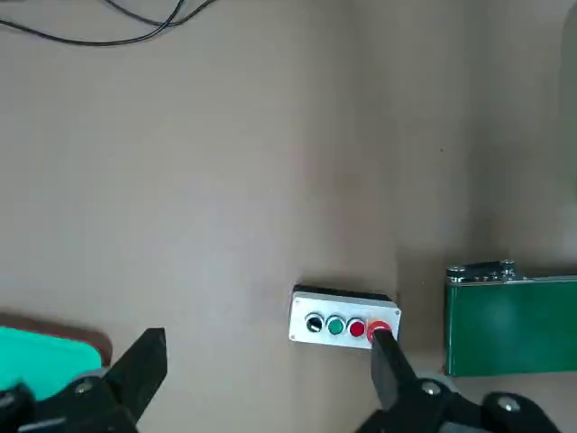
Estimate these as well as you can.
<question>What advance is still needed to bring the fingertips level with the control box at pixel (342, 318)? In millimeters, please. Digits only.</question>
<answer>369</answer>
<question>Does the control box at pixel (342, 318) appear on the right-hand side relative to the gripper?</question>
<answer>yes</answer>
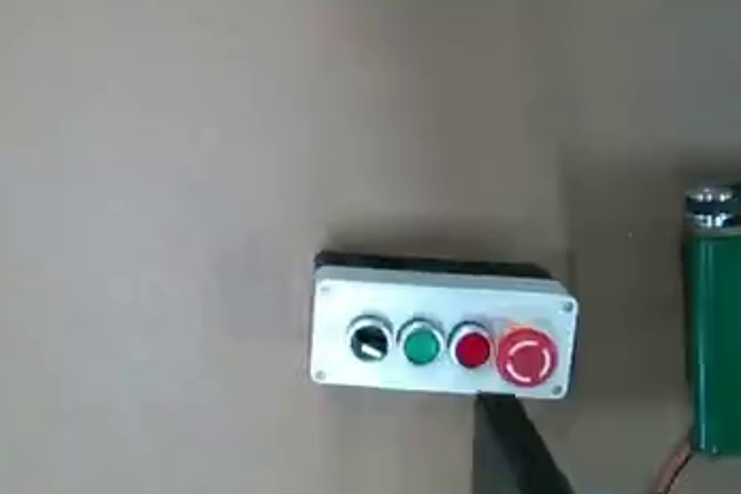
<question>What advance is still needed to bring the fingertips level with the control box at pixel (446, 341)? In millimeters, please. Digits only.</question>
<answer>366</answer>
<question>Does the control box at pixel (446, 341) appear on the right-hand side relative to the gripper?</question>
<answer>yes</answer>
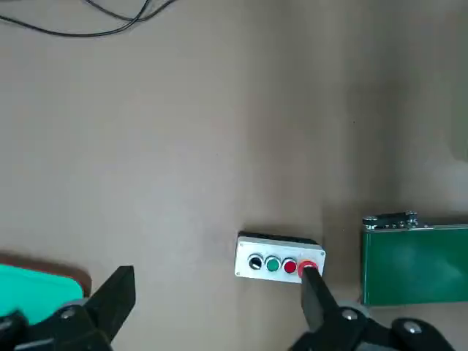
<question>What advance is still needed to bring the fingertips level with the control box at pixel (280, 257)? In millimeters, please. Digits only.</question>
<answer>375</answer>
<question>Does the control box at pixel (280, 257) appear on the right-hand side relative to the gripper?</question>
<answer>yes</answer>
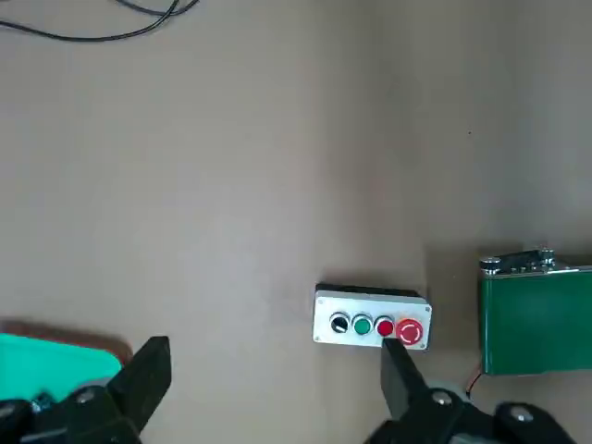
<question>What advance is still needed to bring the fingertips level with the control box at pixel (373, 321)? In millimeters, please. Digits only.</question>
<answer>356</answer>
<question>Does the control box at pixel (373, 321) appear on the right-hand side relative to the gripper?</question>
<answer>yes</answer>
